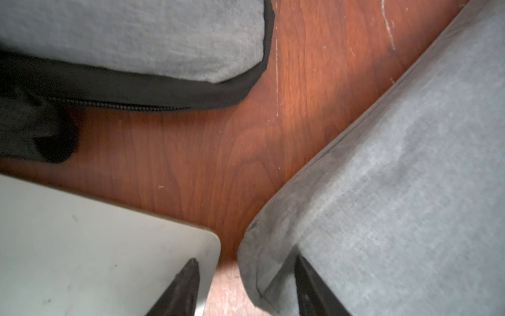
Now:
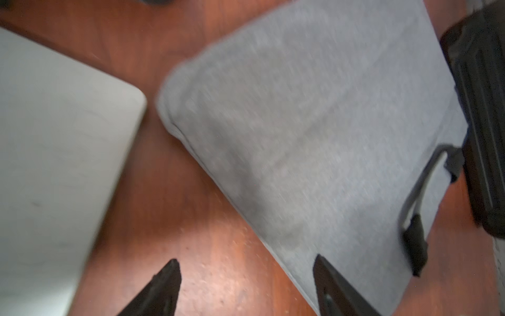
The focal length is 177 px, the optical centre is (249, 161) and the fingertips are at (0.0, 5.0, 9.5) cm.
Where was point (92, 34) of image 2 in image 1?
[158, 159]
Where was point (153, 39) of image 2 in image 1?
[224, 148]
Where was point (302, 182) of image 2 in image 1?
out of view
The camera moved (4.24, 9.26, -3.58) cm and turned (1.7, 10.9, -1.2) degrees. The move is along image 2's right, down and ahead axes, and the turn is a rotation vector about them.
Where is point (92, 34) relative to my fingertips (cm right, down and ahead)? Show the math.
Match in image 1: (158, 159)
Lens distortion: small
Corrected for the turn = (158, 159) rotated by (-1.7, -10.9, 1.2) degrees = (110, 162)
Parallax in y = 162 − 34 = 128 px
Pixels from centre = 162 − 161 = 1 px
Depth = (focal length × move down − pixels from centre × move ahead) ÷ parallax = (177 × 9.26 − 1 × (-3.58)) ÷ 128 = (1639.02 − (-3.58)) ÷ 128 = 1642.6 ÷ 128 = 12.8 cm
Right of the camera ≈ -11.4 cm
Down from the camera ≈ -8.7 cm
Offset = (right, down, depth) − fingertips = (-11.4, -8.7, 12.8) − (0.0, 5.0, 9.5) = (-11.4, -13.7, 3.3) cm
Would the fingertips close on that exact spot? no
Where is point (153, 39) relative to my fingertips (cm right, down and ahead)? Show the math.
Match in image 1: (224, 148)
Lens distortion: small
Corrected for the turn = (224, 148) rotated by (-1.7, -10.9, 1.2) degrees = (189, 152)
Parallax in y = 152 − 39 = 113 px
Pixels from centre = 152 − 161 = -9 px
Depth = (focal length × move down − pixels from centre × move ahead) ÷ parallax = (177 × 9.26 − (-9) × (-3.58)) ÷ 113 = (1639.02 − 32.22) ÷ 113 = 1606.8 ÷ 113 = 14.2 cm
Right of the camera ≈ -7.7 cm
Down from the camera ≈ -9.2 cm
Offset = (right, down, depth) − fingertips = (-7.7, -9.2, 14.2) − (0.0, 5.0, 9.5) = (-7.7, -14.2, 4.7) cm
Would the fingertips close on that exact spot? no
